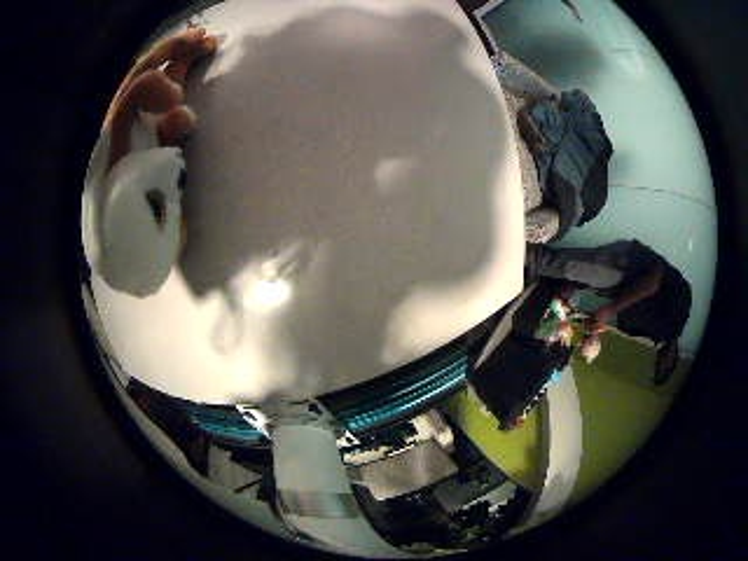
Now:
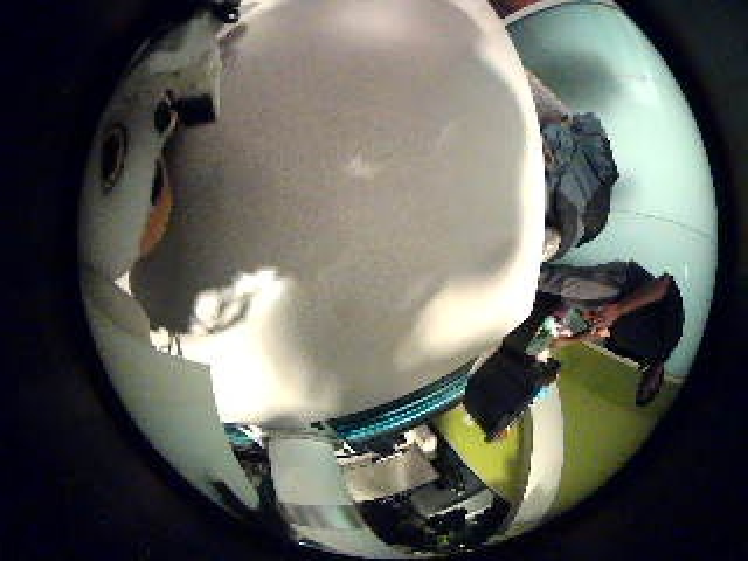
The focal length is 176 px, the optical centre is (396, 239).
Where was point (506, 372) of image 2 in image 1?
[515, 358]
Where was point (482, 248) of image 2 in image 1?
[446, 221]
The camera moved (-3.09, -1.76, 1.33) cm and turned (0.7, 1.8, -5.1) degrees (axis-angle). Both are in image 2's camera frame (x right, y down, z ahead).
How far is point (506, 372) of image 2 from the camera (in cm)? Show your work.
In image 1: (515, 358)
Lens distortion: too large to triangulate
Depth ≈ 60.3 cm
